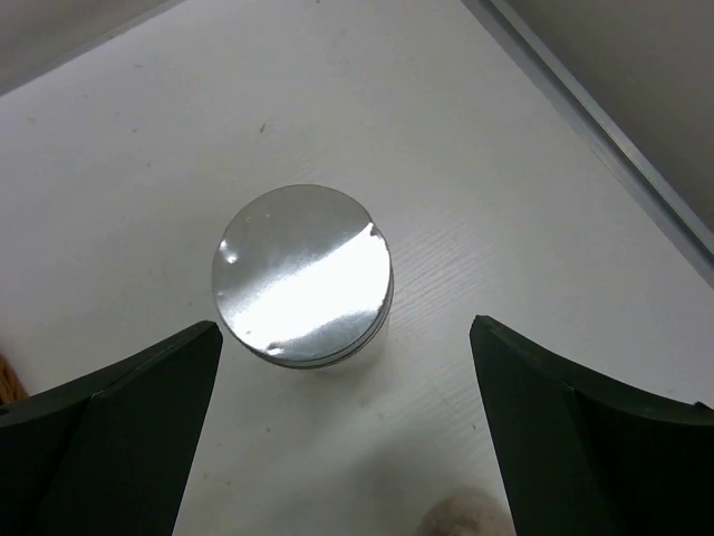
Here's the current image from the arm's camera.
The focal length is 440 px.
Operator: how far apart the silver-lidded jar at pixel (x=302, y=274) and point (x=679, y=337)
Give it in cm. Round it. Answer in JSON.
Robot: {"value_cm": 26}
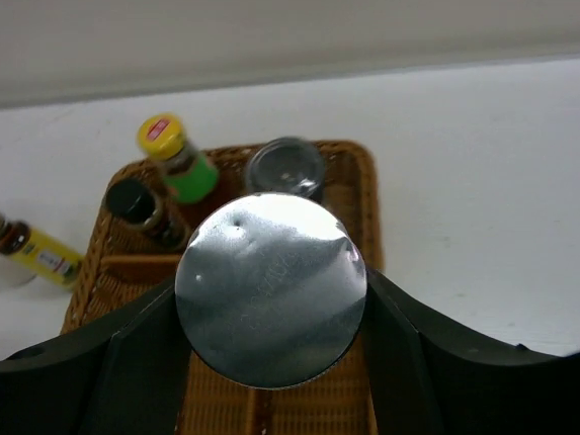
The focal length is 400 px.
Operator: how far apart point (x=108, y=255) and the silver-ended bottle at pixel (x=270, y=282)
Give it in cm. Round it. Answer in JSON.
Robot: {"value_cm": 35}
